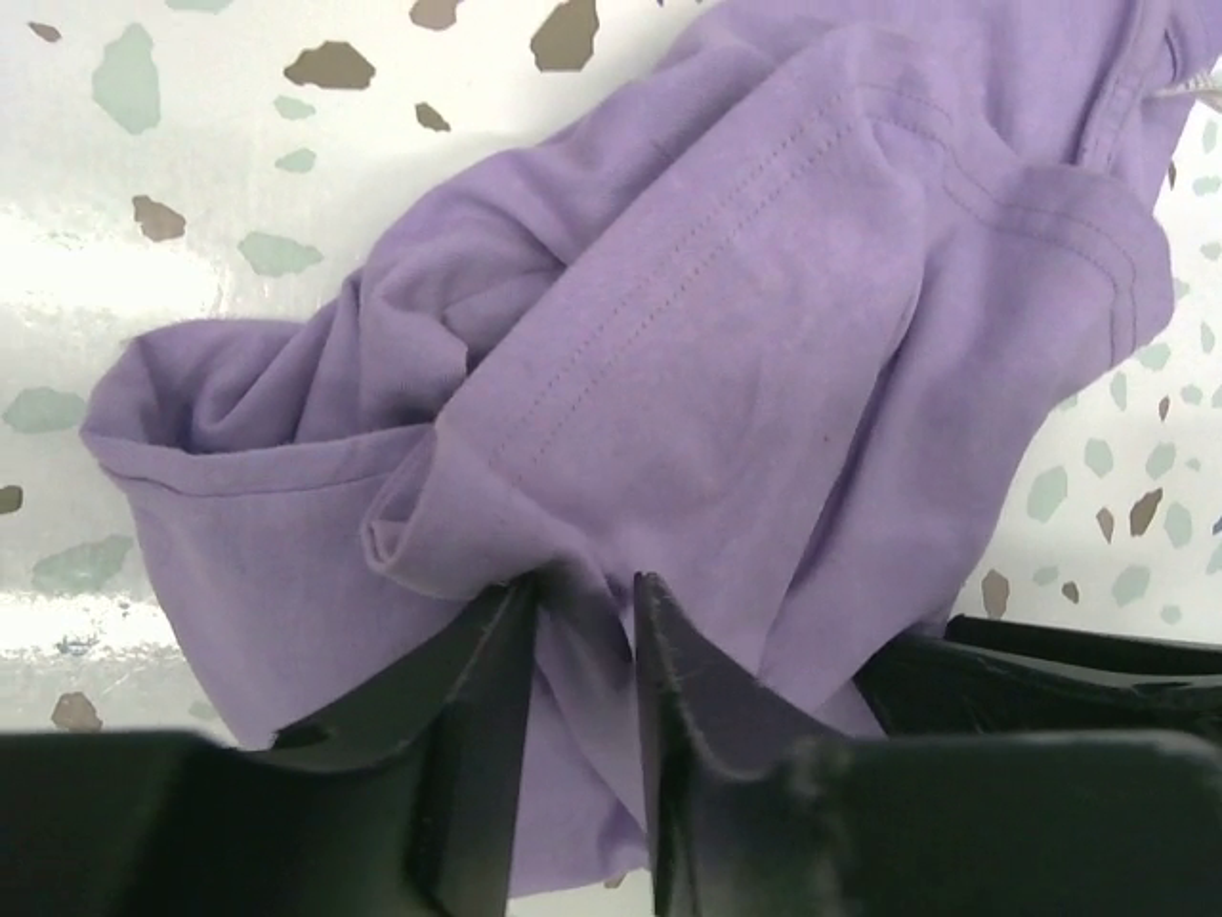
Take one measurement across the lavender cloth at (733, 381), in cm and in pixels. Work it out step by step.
Actual size ≈ 14.7 cm
Endpoints: (582, 118), (883, 642)
Size in pixels = √((883 − 582)² + (642 − 118)²) = 604 px
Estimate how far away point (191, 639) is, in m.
0.151
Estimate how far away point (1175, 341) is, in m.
0.269
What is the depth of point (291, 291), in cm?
17.3
